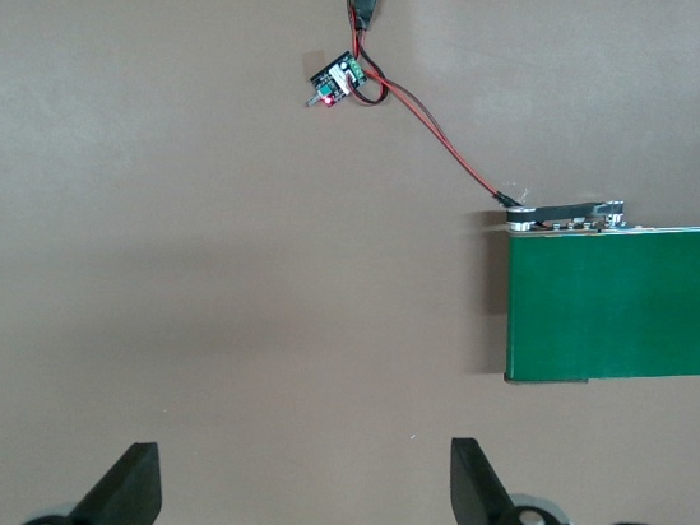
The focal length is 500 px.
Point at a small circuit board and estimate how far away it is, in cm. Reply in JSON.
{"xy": [342, 74], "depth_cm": 50.2}
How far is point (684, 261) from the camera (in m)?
0.469
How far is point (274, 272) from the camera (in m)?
0.560
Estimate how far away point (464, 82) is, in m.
0.509
